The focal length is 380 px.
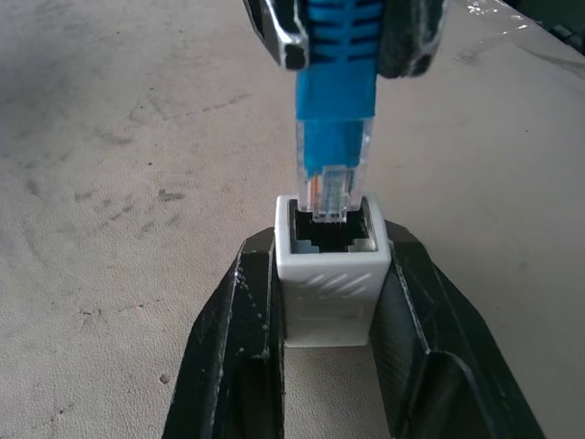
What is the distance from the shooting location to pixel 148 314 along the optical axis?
10.0 cm

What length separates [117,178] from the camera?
0.418 ft

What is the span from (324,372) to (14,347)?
0.256 feet

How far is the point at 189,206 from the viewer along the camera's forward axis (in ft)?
0.395

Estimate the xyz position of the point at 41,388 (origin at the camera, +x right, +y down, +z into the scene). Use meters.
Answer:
(-0.060, 0.040, 0.089)

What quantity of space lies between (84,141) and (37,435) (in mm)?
97

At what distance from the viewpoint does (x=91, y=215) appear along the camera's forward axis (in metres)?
0.119

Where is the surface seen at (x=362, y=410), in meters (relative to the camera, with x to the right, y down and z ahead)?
(0.016, 0.043, 0.086)

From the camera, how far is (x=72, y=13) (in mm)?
192

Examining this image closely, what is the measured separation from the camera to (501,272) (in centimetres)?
10.6

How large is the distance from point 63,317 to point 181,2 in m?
0.172

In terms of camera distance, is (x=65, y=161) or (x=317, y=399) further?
(x=65, y=161)

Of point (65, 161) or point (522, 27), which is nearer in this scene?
point (65, 161)

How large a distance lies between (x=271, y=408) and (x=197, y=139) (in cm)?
10.2

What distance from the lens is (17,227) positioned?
0.115m

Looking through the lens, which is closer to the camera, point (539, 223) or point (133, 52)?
point (539, 223)

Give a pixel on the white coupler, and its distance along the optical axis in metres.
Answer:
(330, 293), 0.075 metres

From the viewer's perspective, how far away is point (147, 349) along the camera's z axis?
0.095m
